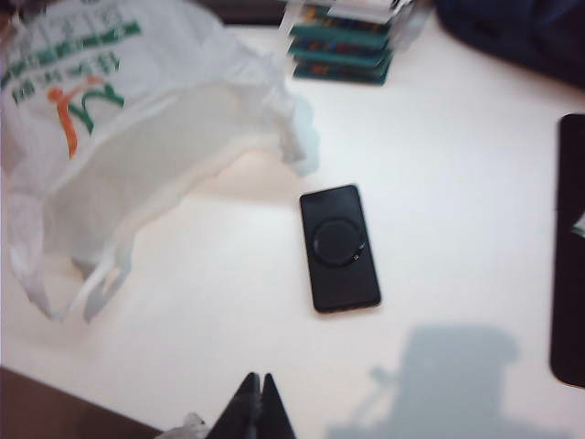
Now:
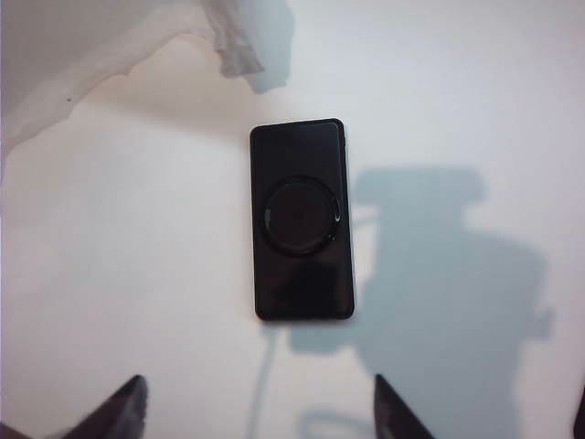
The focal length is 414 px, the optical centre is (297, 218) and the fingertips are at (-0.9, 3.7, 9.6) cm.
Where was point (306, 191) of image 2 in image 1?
[339, 226]
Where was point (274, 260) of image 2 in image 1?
[323, 270]
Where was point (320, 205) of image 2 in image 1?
[349, 232]
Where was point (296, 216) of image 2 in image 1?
[335, 242]
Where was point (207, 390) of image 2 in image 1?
[283, 368]
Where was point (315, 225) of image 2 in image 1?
[348, 245]
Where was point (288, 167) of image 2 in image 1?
[326, 214]
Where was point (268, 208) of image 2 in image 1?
[315, 239]
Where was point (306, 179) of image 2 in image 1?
[338, 219]
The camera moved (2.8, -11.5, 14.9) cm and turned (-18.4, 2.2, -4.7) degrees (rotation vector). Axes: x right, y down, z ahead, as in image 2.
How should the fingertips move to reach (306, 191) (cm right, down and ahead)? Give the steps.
Same point in image 1: (339, 226)
Lens distortion: small
Corrected for the turn = (339, 226) rotated by (18.4, -2.2, 4.7) degrees = (329, 92)
Shift in y = 92 - 191 = -99 px
Pixels from centre = 92 - 218 = -126 px
Depth = (focal length * move down - pixels from centre * move ahead) / shift = (414 * (-11.5) - (-126) * 14.9) / (-99) = (-4761 - (-1877.4)) / (-99) = -2883.6 / (-99) = 29.1 cm
Right of the camera = (x - centre x) * depth / focal length = (306 - 297) * 29.1 / 414 = 0.6 cm
Down from the camera = (y - centre y) * depth / focal length = (191 - 218) * 29.1 / 414 = -1.9 cm
From the fingertips = (right, down, depth) - fingertips = (0.6, -1.9, 29.1) - (-0.9, 3.7, 9.6) = (1.5, -5.6, 19.5) cm
Between the fingers? no
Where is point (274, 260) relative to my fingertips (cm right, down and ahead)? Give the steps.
Same point in image 1: (323, 270)
Lens distortion: small
Corrected for the turn = (323, 270) rotated by (18.4, -2.2, 4.7) degrees = (308, 137)
Shift in y = 137 - 260 = -123 px
Pixels from centre = 137 - 218 = -81 px
Depth = (focal length * move down - pixels from centre * move ahead) / shift = (414 * (-11.5) - (-81) * 14.9) / (-123) = (-4761 - (-1206.9)) / (-123) = -3554.1 / (-123) = 28.9 cm
Right of the camera = (x - centre x) * depth / focal length = (274 - 297) * 28.9 / 414 = -1.6 cm
Down from the camera = (y - centre y) * depth / focal length = (260 - 218) * 28.9 / 414 = 2.9 cm
From the fingertips = (right, down, depth) - fingertips = (-1.6, 2.9, 28.9) - (-0.9, 3.7, 9.6) = (-0.7, -0.8, 19.3) cm
Between the fingers? no
